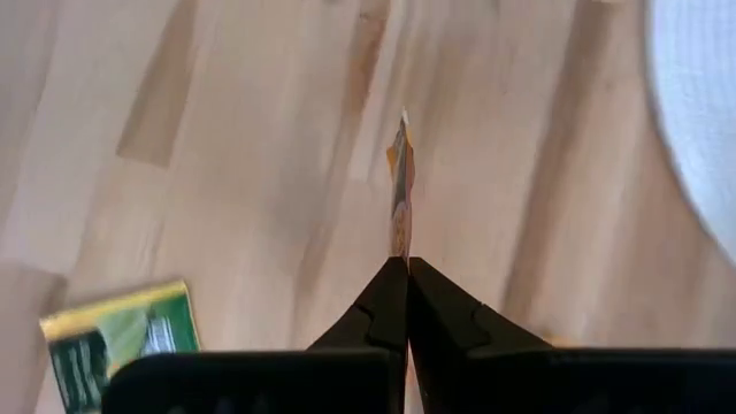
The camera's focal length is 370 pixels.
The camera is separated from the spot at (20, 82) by 20.2cm.
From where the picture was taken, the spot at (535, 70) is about 18.1cm away.
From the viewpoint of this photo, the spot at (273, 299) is 18.8cm away.
